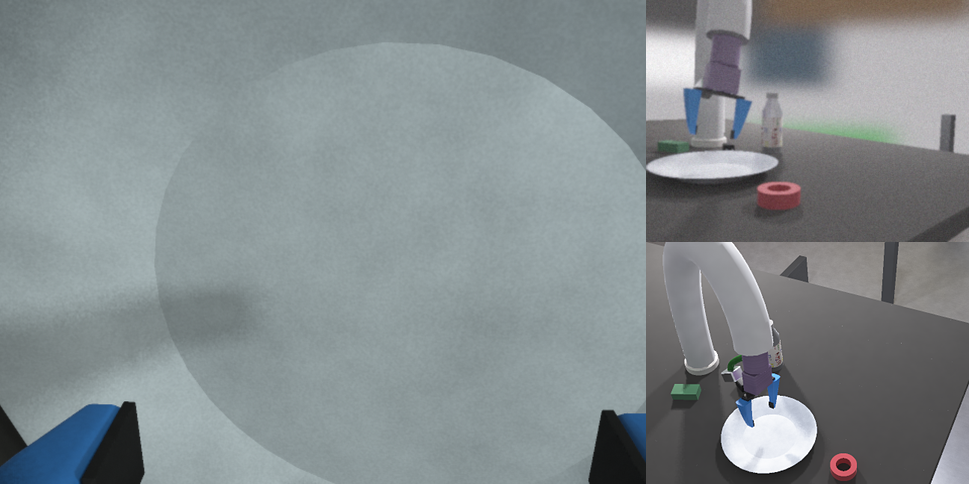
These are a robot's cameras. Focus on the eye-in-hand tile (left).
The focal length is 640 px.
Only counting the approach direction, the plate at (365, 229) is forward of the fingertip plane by 6cm.
